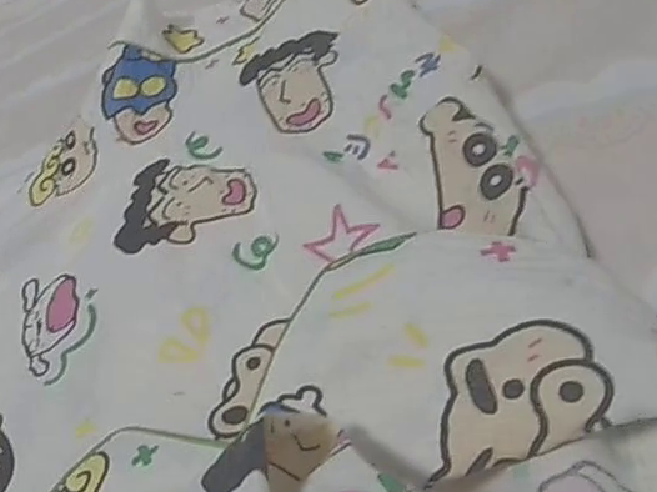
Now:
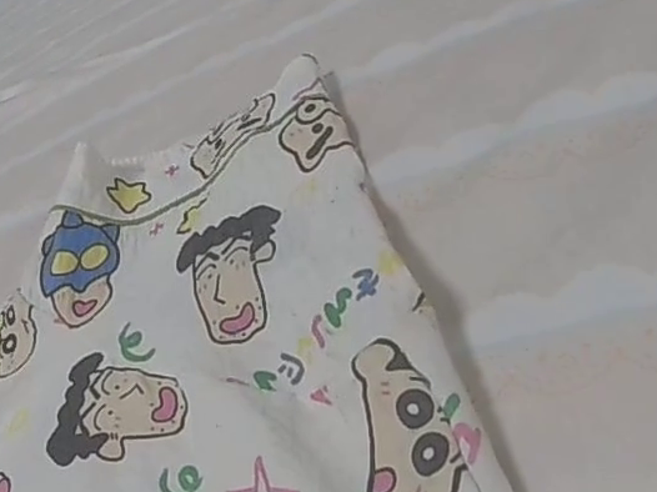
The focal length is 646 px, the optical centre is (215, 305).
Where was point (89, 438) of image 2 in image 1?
[158, 228]
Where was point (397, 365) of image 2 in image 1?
[462, 116]
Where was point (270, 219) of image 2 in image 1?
[328, 37]
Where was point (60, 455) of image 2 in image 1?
[128, 245]
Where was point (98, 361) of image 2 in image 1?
[164, 165]
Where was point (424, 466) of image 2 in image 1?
[491, 192]
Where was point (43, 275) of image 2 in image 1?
[103, 100]
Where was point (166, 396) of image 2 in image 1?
[235, 185]
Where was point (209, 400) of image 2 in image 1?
[280, 175]
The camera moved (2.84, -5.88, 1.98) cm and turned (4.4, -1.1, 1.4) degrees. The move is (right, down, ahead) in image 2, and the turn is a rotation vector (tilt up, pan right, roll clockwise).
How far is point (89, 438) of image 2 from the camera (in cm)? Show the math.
In image 1: (158, 228)
Lens distortion: small
Corrected for the turn = (158, 228) rotated by (-4.4, 1.1, -1.4) degrees = (170, 279)
Parallax in y = 279 - 438 = -159 px
Pixels from centre = 279 - 305 = -26 px
Depth = (focal length · move down - pixels from centre · move ahead) / parallax = (646 · (-5.88) - (-26) · 1.98) / (-159) = (-3798.48 - (-51.48)) / (-159) = -3747 / (-159) = 23.6 cm
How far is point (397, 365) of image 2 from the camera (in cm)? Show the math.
In image 1: (462, 116)
Lens distortion: too large to triangulate
Depth ≈ 16.5 cm
